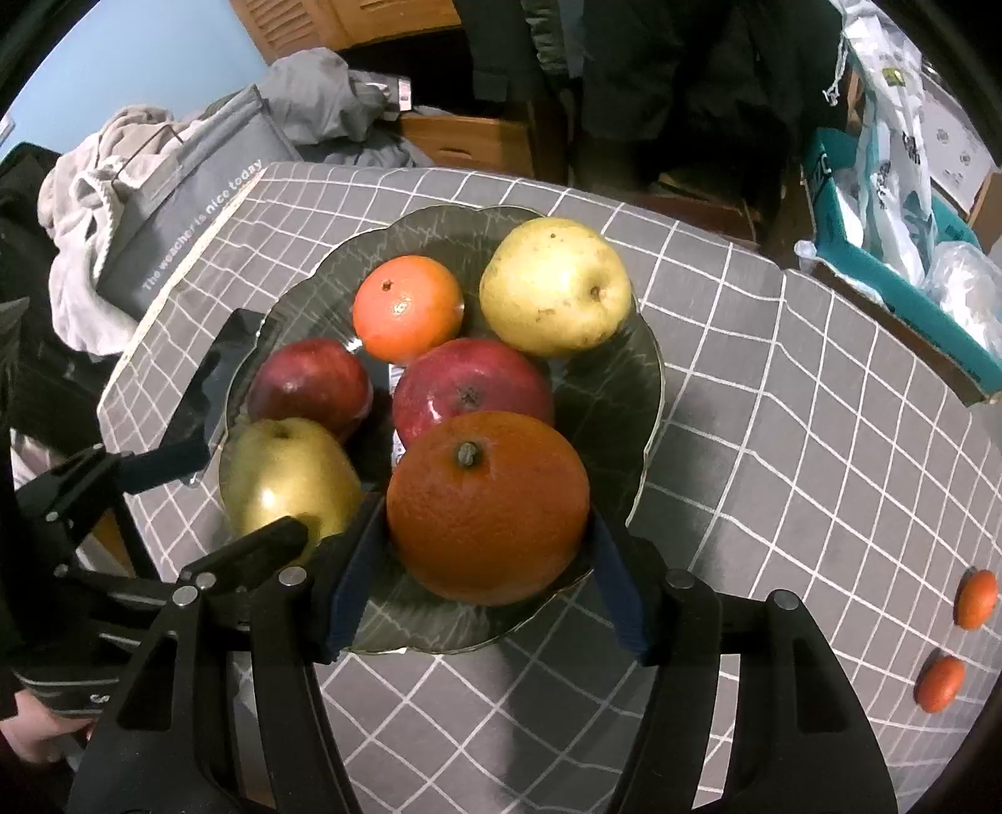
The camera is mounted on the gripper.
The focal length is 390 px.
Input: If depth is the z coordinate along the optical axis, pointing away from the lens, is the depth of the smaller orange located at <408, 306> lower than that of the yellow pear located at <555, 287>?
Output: No.
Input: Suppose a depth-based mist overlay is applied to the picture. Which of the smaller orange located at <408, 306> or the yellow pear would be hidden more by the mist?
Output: The smaller orange.
